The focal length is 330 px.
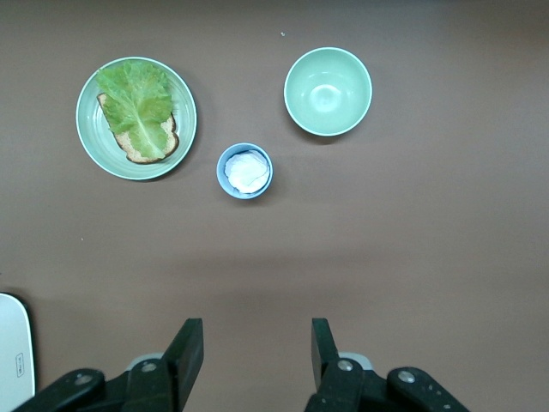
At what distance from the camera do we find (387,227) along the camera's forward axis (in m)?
0.577

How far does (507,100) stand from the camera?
22.07 inches

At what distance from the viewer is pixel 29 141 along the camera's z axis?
572mm

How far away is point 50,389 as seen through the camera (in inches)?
3.99

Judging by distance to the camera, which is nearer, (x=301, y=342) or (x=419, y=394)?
(x=419, y=394)

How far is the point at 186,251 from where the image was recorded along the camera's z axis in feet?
1.913

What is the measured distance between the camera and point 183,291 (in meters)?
0.588

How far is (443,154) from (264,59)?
1.133 ft

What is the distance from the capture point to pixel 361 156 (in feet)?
1.868

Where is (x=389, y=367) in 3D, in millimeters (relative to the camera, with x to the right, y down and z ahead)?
(201, 284, 594)

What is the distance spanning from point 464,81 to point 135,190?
0.593 meters

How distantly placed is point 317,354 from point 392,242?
0.485 m

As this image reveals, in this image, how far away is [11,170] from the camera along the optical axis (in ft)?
1.889

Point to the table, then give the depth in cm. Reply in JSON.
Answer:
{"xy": [257, 343], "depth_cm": 59.3}

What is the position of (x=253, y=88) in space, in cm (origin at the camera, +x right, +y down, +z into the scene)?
(-4.0, -20.5, 56.4)

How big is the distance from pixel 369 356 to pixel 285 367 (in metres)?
0.152

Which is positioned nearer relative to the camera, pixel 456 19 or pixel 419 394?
pixel 419 394
